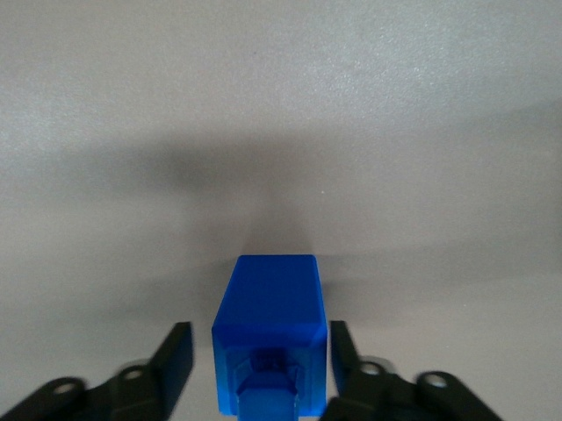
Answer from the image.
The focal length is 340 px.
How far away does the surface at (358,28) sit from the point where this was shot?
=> Approx. 16.2 cm
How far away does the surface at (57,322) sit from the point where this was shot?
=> Approx. 20.9 cm
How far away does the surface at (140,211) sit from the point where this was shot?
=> Approx. 18.8 cm
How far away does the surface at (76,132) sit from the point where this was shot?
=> Approx. 17.7 cm
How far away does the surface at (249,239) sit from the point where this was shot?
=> Approx. 19.2 cm
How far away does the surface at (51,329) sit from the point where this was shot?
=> Approx. 21.0 cm
